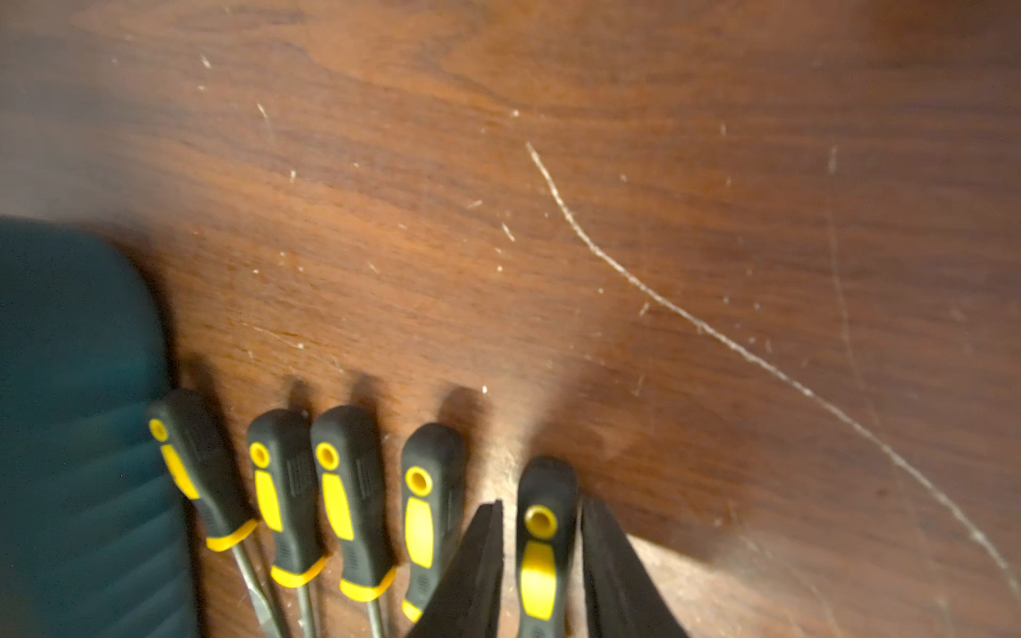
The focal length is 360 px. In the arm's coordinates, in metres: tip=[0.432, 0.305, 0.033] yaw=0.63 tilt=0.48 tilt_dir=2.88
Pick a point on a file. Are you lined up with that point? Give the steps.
File: at (538, 575)
Where the gripper would land: (542, 528)
Gap right in the picture ≈ 0.000 m
Gap up in the picture ≈ -0.011 m
Picture right, in the arm's axes = (cos(yaw), sin(yaw)) = (cos(0.63), sin(0.63)) = (0.808, 0.589)
Picture up, in the arm's axes = (-sin(yaw), cos(yaw)) = (-0.589, 0.808)
Move = gap right × picture right + gap up × picture up = 0.000 × (0.808, 0.589) + (-0.011) × (-0.589, 0.808) = (0.006, -0.009) m
New position = tip + move = (0.432, 0.305) + (0.006, -0.009) = (0.438, 0.296) m
Length of the move = √(0.006² + (-0.009)²) = 0.011 m
Lined up (within 0.02 m)? 0.011 < 0.02, so yes
